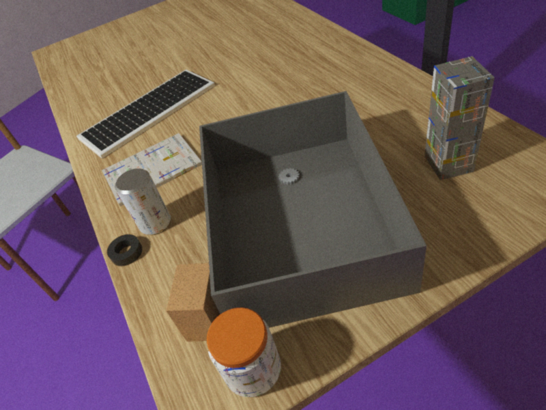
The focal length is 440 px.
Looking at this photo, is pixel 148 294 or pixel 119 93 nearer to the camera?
pixel 148 294

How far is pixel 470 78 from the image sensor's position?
0.700 metres

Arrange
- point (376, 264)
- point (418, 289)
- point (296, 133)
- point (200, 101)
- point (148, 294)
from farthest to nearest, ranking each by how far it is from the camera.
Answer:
point (200, 101) > point (296, 133) > point (148, 294) > point (418, 289) > point (376, 264)

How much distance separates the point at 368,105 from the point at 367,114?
0.034m

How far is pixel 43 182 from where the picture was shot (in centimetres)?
181.8

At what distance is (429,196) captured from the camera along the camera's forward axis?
0.815m

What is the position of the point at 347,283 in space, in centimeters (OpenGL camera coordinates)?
(10.6, -11.3, -63.6)

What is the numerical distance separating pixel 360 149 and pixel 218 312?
0.409 meters

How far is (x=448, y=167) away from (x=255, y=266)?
15.61 inches

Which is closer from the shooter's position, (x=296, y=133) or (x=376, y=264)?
(x=376, y=264)

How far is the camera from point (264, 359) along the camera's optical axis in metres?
0.566

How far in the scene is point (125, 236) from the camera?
850 mm

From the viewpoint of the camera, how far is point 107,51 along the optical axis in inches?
57.85

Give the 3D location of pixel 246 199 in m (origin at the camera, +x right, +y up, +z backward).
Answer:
(-0.052, 0.012, -0.886)

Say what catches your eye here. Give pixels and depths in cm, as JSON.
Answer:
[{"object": "box", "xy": [192, 301], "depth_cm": 63.0}, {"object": "keyboard", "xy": [144, 113], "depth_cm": 114.6}, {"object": "can", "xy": [142, 201], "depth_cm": 79.9}]

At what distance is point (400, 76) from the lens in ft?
3.581

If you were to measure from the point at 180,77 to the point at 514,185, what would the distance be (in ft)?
2.889

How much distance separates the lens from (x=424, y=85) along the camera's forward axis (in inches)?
41.35
